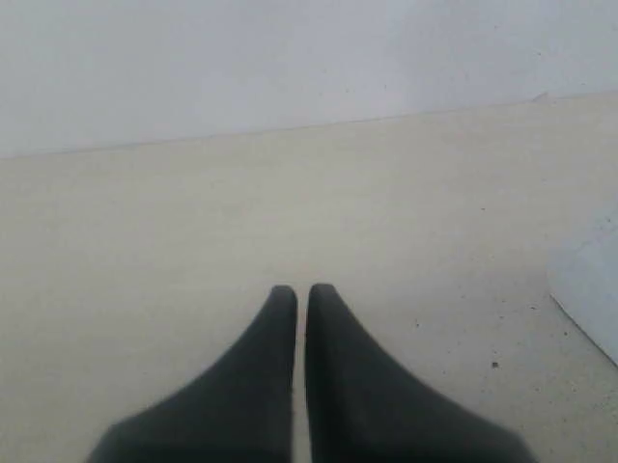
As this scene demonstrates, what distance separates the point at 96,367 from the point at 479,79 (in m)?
0.599

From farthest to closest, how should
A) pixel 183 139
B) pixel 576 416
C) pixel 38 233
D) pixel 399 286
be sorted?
pixel 183 139
pixel 38 233
pixel 399 286
pixel 576 416

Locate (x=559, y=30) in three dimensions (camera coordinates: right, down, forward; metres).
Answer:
(0.342, -0.244, 0.652)

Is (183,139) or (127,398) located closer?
(127,398)

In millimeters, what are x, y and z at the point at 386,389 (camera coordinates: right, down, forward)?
(12, 26, 70)

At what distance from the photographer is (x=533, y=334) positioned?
13.86 inches

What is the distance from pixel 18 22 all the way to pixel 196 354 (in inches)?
18.81

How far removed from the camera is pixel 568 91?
0.707 meters

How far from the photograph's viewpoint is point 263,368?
0.247ft

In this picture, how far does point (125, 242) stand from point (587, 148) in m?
0.544

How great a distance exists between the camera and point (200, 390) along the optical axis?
0.069m

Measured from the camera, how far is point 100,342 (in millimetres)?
388

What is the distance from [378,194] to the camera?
53.2 cm

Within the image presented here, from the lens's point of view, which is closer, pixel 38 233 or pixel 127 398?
pixel 127 398

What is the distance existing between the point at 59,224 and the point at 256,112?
0.293 m

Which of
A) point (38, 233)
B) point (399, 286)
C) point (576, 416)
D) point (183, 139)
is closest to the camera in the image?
point (576, 416)

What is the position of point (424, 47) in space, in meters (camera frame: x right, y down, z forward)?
(0.159, -0.220, 0.647)

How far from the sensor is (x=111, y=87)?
0.638 meters

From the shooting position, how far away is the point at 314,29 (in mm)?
617

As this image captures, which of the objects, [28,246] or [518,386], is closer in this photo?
[518,386]

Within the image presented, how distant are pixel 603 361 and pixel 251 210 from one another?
34.7 centimetres

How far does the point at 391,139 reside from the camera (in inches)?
25.36

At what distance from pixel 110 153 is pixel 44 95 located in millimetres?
110
